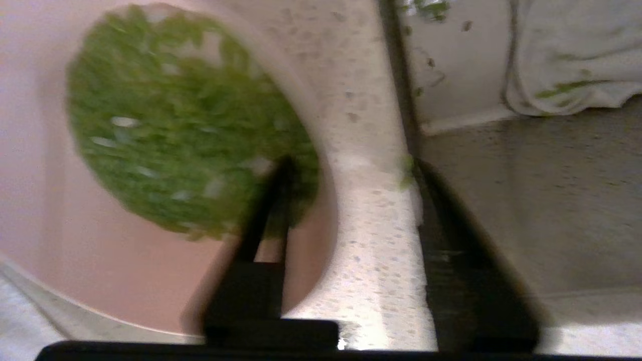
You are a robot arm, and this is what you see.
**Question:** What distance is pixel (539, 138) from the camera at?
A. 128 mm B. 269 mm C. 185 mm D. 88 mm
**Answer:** B

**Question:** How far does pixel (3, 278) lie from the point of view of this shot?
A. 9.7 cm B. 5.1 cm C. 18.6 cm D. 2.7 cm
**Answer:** C

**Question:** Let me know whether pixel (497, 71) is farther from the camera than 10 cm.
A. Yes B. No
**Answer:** A

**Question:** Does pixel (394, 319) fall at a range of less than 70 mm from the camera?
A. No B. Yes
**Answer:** A

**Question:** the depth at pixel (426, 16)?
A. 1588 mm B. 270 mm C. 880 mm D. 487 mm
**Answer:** B

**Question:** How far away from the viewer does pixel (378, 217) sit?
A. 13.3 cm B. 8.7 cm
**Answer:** A

